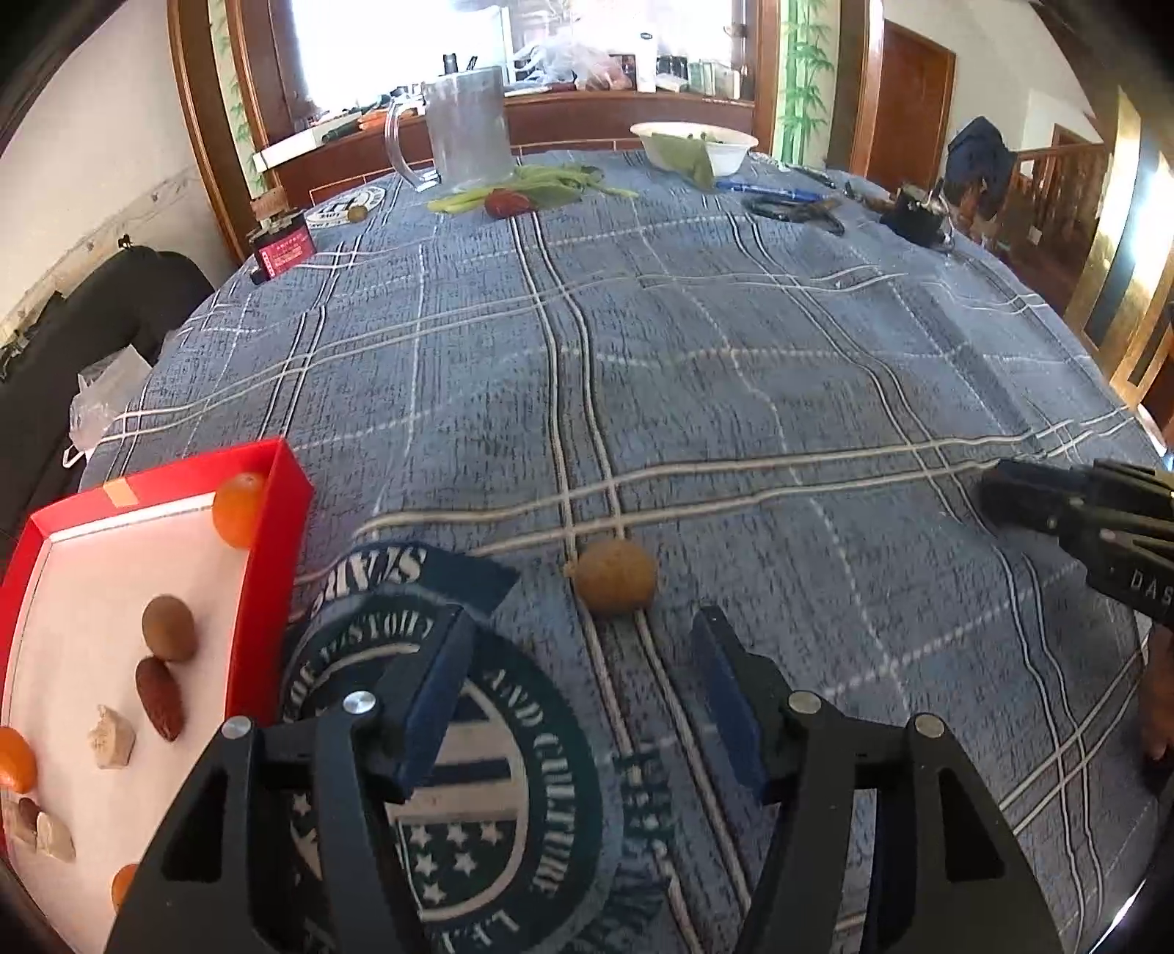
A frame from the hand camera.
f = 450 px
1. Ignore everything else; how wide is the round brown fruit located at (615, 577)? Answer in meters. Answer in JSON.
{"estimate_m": 0.024}
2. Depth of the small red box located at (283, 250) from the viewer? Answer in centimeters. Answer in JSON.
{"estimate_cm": 28.9}
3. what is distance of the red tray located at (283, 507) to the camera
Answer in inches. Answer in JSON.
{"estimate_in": 5.3}
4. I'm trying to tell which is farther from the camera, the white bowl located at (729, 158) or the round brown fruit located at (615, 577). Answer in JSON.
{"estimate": "white bowl"}
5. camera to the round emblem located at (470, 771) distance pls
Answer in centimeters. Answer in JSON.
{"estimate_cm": 10.0}
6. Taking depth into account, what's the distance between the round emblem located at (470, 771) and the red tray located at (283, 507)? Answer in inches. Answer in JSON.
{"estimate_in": 4.2}
